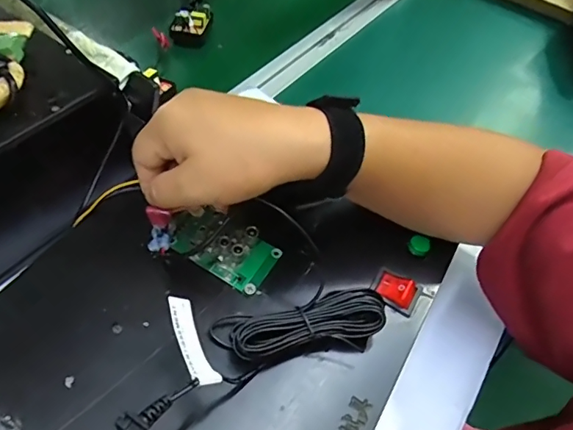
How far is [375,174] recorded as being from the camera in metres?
0.30

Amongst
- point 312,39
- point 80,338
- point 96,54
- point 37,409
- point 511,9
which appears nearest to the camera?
point 37,409

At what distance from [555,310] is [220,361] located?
0.20 metres

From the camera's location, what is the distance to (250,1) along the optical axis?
73.2cm

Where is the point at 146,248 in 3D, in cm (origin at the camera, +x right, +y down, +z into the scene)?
(-9.4, 2.3, 32.0)

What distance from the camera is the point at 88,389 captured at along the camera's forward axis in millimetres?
262

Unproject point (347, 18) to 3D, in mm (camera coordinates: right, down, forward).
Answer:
(80, -257, 627)

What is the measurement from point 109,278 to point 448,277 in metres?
0.28

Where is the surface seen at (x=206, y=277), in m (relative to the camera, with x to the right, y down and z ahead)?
(-0.052, 0.041, 0.311)

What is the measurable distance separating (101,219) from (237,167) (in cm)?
13.7

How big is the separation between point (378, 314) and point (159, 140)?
164 mm

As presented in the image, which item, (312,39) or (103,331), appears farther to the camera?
(312,39)

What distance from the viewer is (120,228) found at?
12.98 inches

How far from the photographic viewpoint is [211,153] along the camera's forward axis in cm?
25.0

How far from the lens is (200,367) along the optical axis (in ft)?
0.75

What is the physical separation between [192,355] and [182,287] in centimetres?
8.1

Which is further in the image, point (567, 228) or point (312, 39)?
point (312, 39)

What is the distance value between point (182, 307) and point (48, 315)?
0.353ft

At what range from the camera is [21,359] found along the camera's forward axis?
0.27 m

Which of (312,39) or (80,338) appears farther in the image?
(312,39)

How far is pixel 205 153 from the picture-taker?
0.822 feet

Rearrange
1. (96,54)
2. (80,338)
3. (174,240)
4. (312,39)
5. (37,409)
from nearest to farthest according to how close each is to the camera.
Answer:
(37,409)
(80,338)
(174,240)
(96,54)
(312,39)

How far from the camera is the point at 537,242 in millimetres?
279
